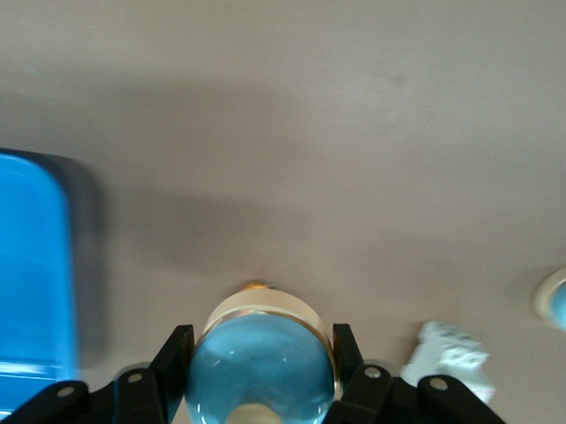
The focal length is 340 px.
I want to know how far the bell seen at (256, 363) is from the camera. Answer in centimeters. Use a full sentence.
The bell seen at (256, 363) appears at a camera distance of 12.0 centimeters.
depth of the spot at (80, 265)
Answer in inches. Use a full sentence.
Along the camera's viewing axis, the spot at (80, 265) is 12.3 inches out.
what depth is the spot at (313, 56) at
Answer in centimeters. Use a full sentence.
From where the picture was taken, the spot at (313, 56) is about 25.8 centimeters away.
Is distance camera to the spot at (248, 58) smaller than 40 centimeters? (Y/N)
Y
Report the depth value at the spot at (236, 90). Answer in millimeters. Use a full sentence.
The depth of the spot at (236, 90) is 265 millimeters.
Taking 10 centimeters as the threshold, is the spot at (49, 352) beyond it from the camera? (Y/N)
Y
